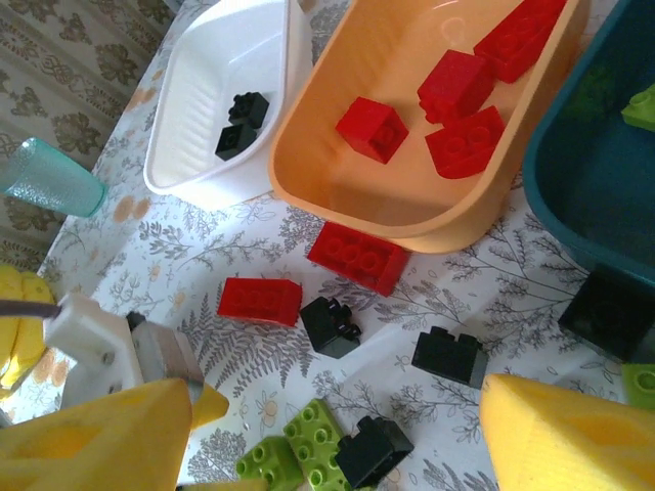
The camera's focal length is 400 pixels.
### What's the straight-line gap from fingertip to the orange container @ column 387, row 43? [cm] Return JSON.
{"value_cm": 32.2}

